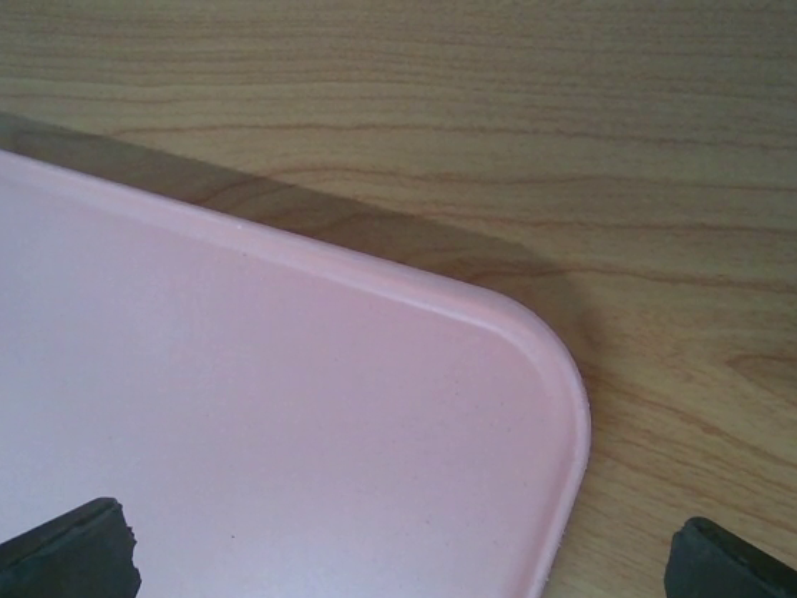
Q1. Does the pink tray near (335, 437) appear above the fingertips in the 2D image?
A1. yes

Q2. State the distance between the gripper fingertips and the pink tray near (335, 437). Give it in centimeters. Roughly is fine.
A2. 7 cm

